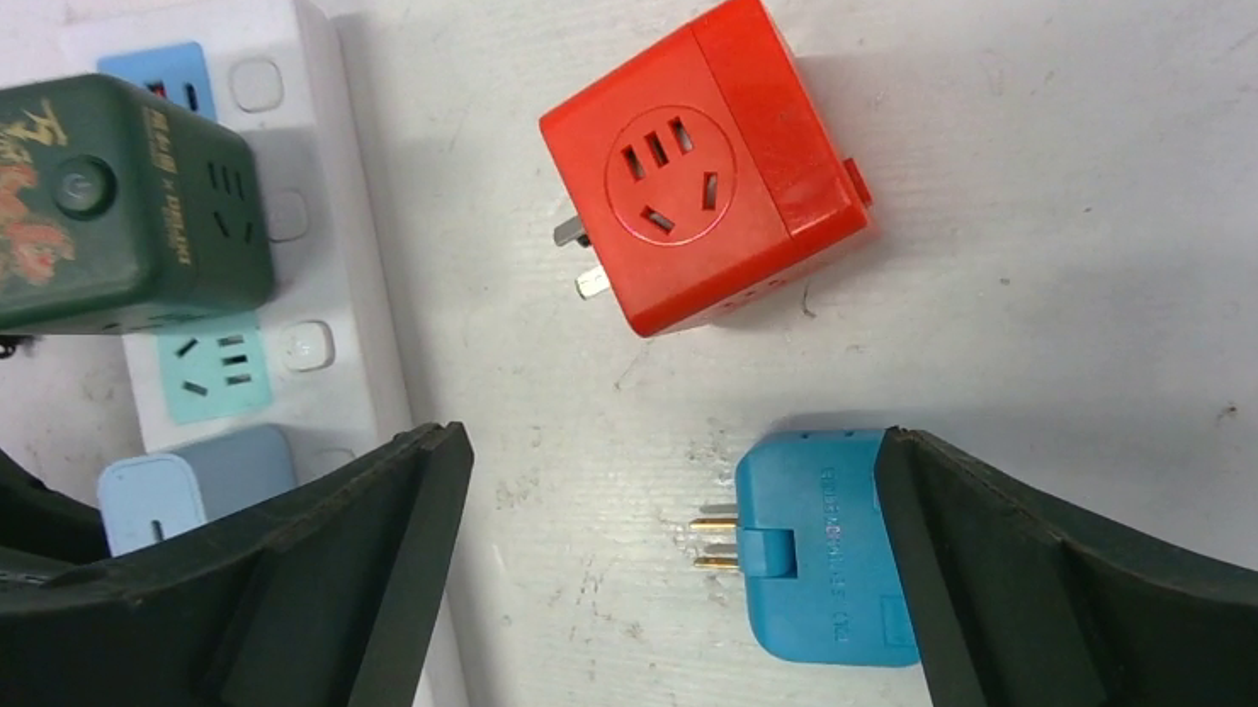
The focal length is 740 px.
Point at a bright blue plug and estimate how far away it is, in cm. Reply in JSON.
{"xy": [818, 561], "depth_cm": 20.7}
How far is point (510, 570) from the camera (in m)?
0.258
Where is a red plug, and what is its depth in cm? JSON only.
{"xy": [718, 194], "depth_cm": 16.3}
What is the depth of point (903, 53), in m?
0.204
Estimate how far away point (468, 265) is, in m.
0.252
